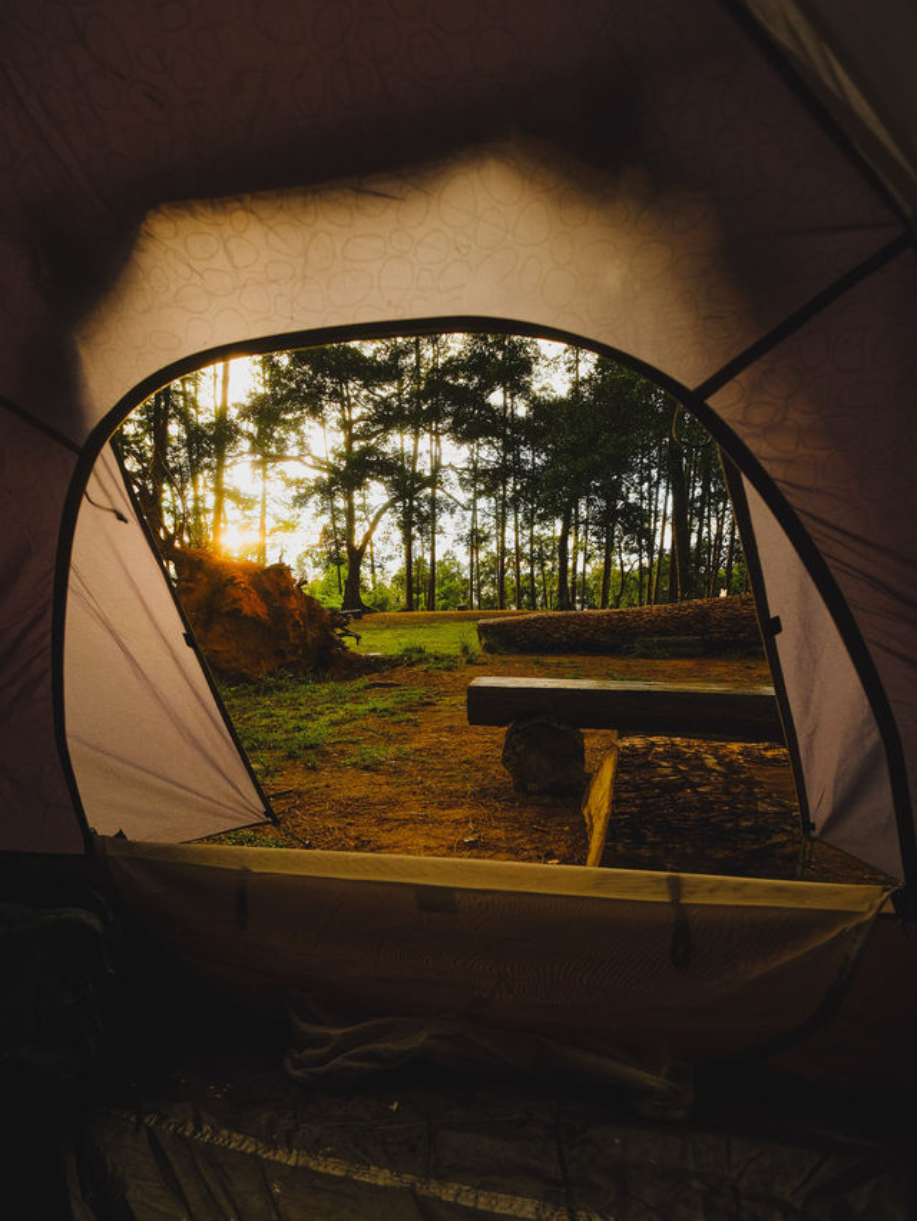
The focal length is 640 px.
1. Is the distance from the camera to the spot at pixel (417,254) greater than the distance to the log bench seen at (628,720)? Return JSON.
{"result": false}
2. please estimate depth for the spot at pixel (615,123)
Measure in meters. A rough figure will do. Return JSON.
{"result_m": 1.3}
3. For the spot at pixel (245,870) and the spot at pixel (813,52), which is farther from the camera? Return JSON.
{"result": "spot at pixel (245,870)"}
